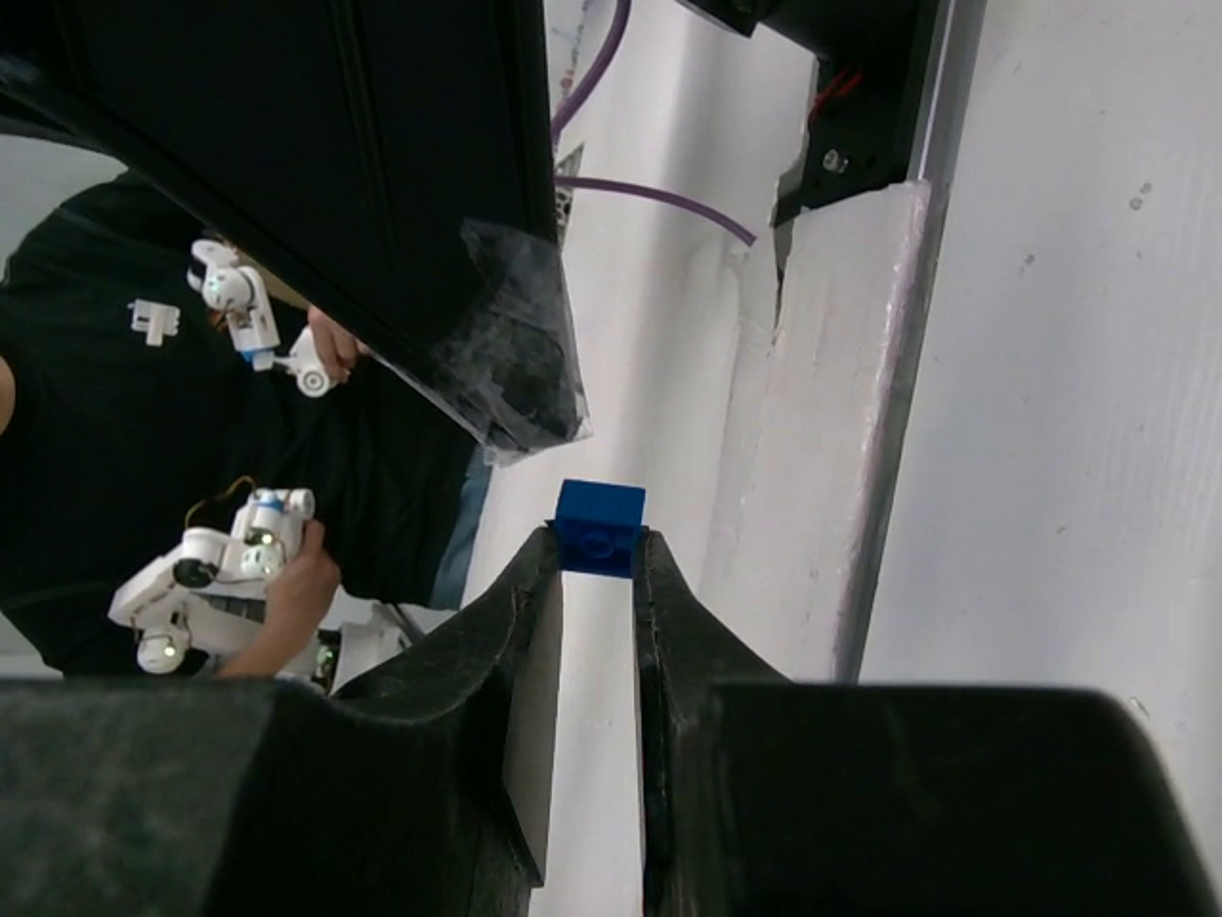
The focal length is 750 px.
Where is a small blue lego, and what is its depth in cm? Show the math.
Location: (596, 524)
Edges: (590, 574), (603, 483)
Size in pixels = √((603 − 590)² + (574 − 483)²) = 92 px
True size ≈ 1.7 cm
Depth = focal length × true size ÷ size in pixels = 750 × 1.7 ÷ 92 = 13.9 cm
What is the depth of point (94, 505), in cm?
82.5
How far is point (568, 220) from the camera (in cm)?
81.6
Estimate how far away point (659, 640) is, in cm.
9.0
